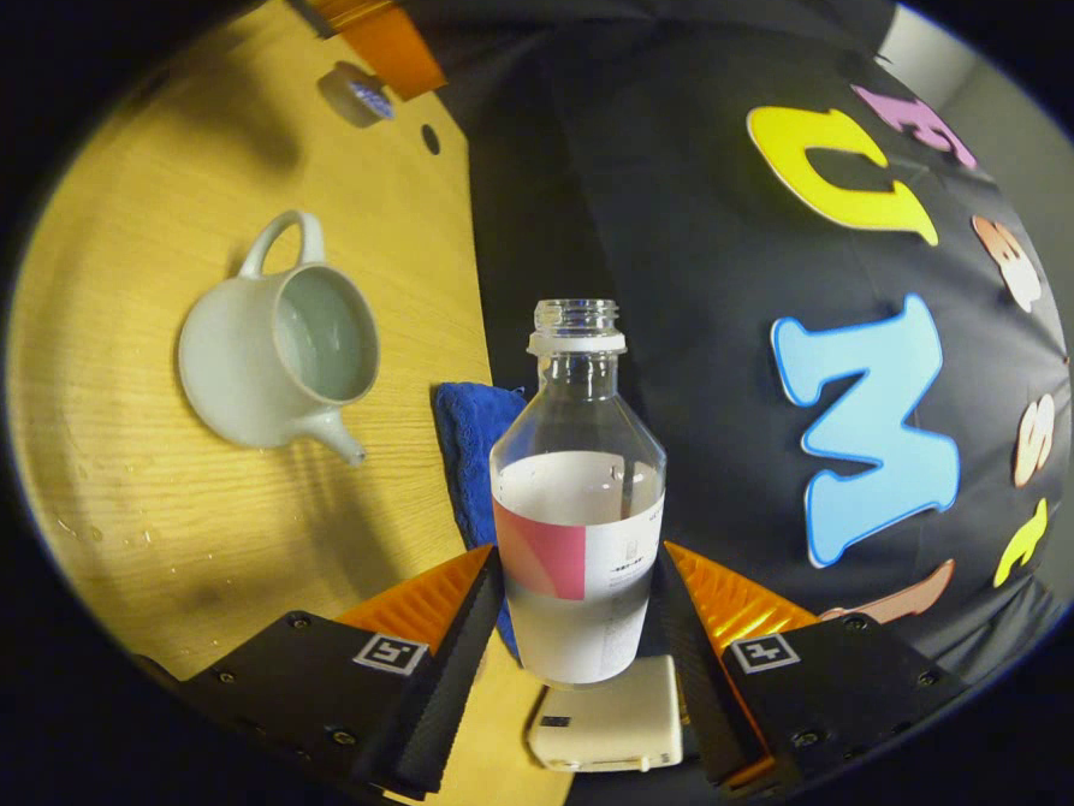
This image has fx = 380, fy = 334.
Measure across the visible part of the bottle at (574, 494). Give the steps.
Real size ≈ 5.1 cm
Opposite edges: (492, 494), (664, 494)
Apparent size = 664 − 492 = 172 px
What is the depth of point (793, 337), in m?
0.403
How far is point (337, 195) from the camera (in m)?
0.234
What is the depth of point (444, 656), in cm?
6.4
